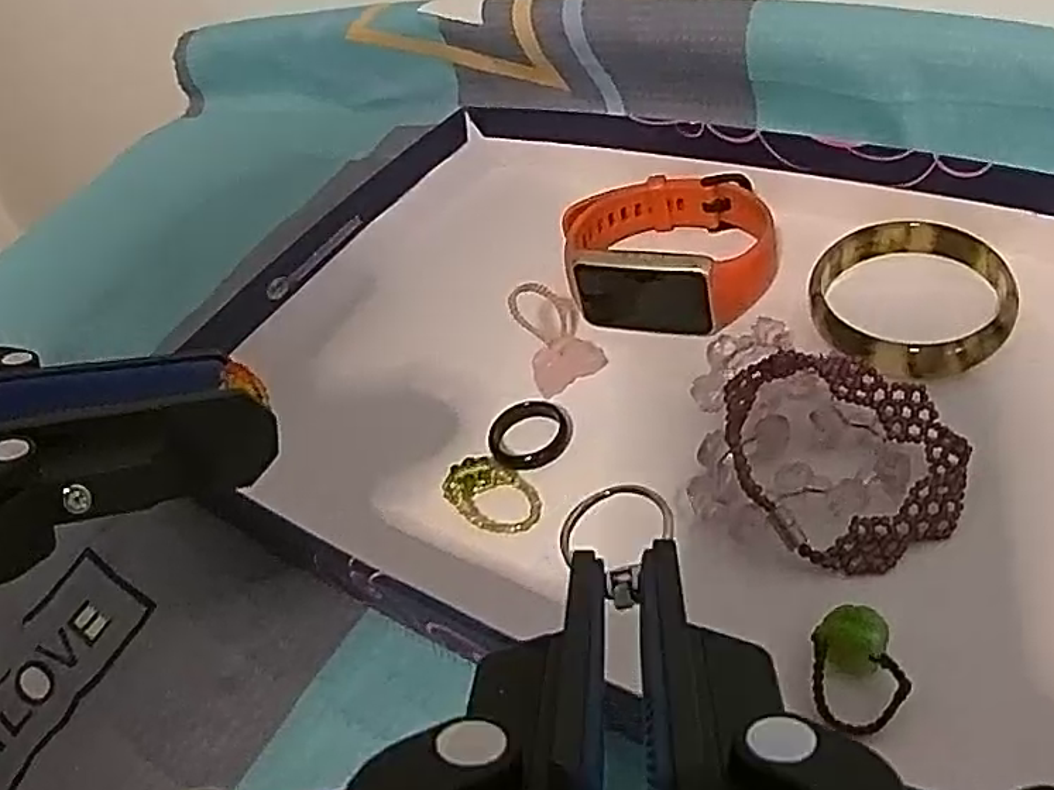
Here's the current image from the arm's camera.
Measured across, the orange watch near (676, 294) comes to 63 mm.
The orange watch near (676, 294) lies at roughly 246 mm from the camera.
